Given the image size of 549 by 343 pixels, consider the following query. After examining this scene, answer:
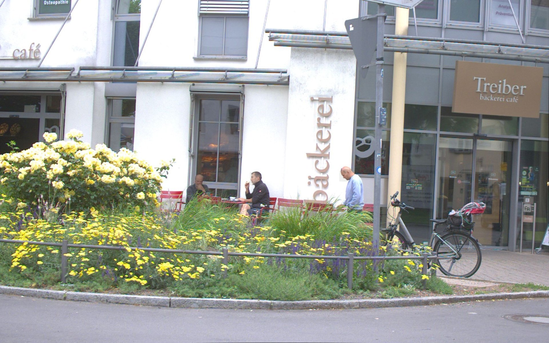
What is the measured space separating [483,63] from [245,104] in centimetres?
600

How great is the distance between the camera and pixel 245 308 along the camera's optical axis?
31.4 ft

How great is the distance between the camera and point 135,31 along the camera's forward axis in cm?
2116

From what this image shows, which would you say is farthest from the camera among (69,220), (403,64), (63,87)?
(63,87)

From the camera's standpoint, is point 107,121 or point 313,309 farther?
point 107,121

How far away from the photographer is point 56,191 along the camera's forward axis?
40.3ft

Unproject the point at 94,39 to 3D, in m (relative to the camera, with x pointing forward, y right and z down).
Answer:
(20.81, -3.78, -2.71)

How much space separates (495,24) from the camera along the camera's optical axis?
773 inches

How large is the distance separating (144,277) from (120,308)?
0.94 meters

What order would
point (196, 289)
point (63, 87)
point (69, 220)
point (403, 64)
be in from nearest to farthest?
point (196, 289) < point (69, 220) < point (403, 64) < point (63, 87)

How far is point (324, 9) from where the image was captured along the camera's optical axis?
18999 millimetres

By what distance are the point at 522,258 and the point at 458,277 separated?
514 centimetres

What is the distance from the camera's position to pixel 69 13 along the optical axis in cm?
2129

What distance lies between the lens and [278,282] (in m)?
9.95

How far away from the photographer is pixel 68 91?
20.9m

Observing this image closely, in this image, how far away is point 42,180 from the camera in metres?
12.3

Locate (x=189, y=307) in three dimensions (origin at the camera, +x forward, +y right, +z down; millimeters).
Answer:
(9376, -800, 1332)

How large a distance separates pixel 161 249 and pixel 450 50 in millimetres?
10094

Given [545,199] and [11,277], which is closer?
[11,277]

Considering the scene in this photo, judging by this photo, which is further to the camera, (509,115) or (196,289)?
(509,115)

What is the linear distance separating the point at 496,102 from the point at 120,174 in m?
8.88

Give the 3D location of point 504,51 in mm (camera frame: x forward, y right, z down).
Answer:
(17777, 4213, -2094)

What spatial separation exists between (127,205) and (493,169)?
1108cm
